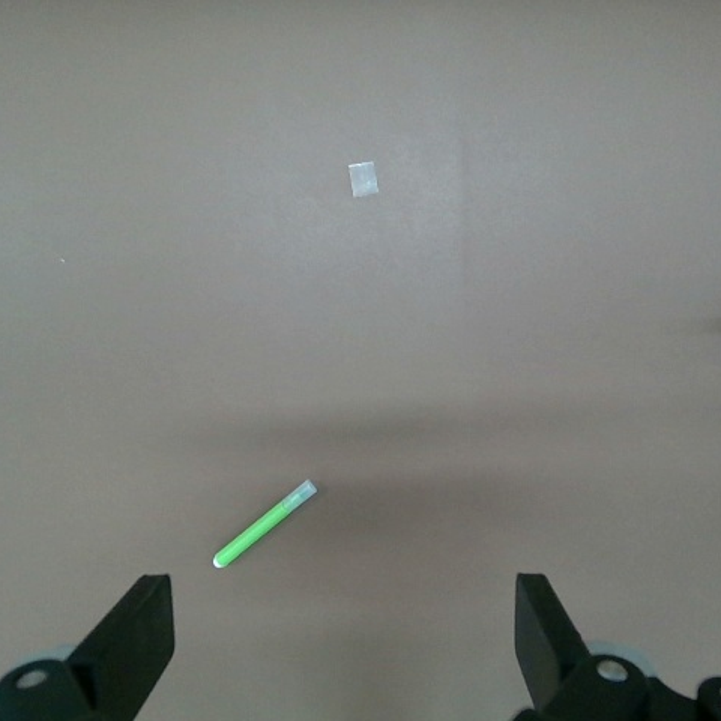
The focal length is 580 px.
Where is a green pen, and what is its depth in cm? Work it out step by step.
Pixel: (265, 526)
Opposite edges: (214, 565), (312, 484)
Size in pixels = √((312 − 214)² + (565 − 484)²) = 127 px
True size ≈ 13.6 cm
Depth = focal length × true size ÷ size in pixels = 580 × 13.6 ÷ 127 = 62.1 cm
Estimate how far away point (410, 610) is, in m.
0.613
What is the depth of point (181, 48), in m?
0.531
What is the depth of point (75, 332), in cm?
57.5
